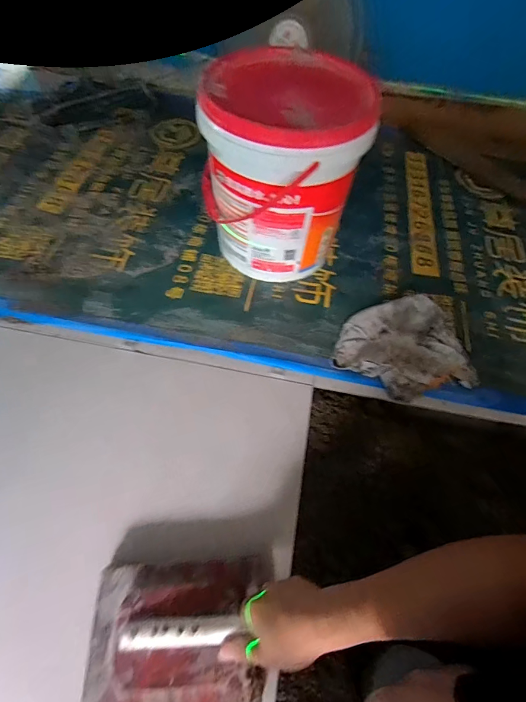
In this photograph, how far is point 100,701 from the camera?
0.418 m

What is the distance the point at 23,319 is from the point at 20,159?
0.599 m

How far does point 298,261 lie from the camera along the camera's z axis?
0.766 metres

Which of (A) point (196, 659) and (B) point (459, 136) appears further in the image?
(B) point (459, 136)

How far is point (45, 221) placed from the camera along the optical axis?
2.869 ft

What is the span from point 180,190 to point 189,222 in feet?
0.408

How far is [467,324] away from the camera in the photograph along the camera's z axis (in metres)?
0.782

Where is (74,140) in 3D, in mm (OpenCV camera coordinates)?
(-571, -640, 1043)

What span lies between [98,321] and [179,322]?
166mm

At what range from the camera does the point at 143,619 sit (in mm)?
436

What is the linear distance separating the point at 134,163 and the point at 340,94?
0.693 meters

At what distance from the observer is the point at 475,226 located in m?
0.950

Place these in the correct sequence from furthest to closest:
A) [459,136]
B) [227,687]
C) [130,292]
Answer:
[459,136] > [130,292] > [227,687]

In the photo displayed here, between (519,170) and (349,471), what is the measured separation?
1.232 metres

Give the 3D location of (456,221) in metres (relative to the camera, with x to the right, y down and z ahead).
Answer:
(0.540, -0.361, 0.959)

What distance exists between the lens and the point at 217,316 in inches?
29.72

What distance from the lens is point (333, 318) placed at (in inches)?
30.05

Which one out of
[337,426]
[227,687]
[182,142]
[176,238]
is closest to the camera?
[227,687]

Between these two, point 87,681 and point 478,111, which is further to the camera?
point 478,111

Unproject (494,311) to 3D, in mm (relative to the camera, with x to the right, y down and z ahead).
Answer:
(523, -89, 776)

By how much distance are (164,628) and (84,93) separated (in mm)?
1545

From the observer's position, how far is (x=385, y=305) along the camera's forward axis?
29.90 inches

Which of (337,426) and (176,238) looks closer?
(337,426)
